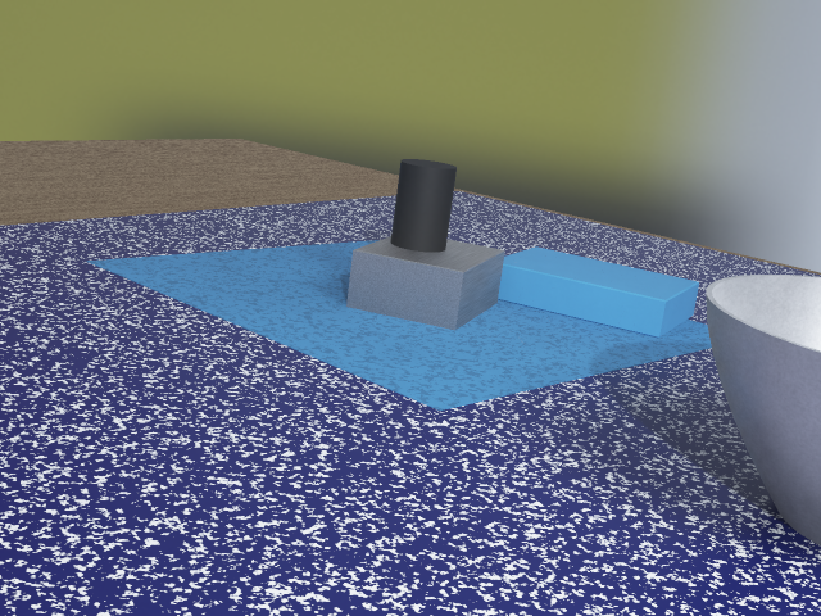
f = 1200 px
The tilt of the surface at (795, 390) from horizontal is 69 deg.
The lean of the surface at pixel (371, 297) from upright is 0 deg.
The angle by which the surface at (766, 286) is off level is 78 deg.
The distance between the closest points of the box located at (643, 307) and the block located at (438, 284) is 7 millimetres.
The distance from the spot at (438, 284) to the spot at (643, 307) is 116 millimetres.
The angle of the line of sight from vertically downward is 76 deg.
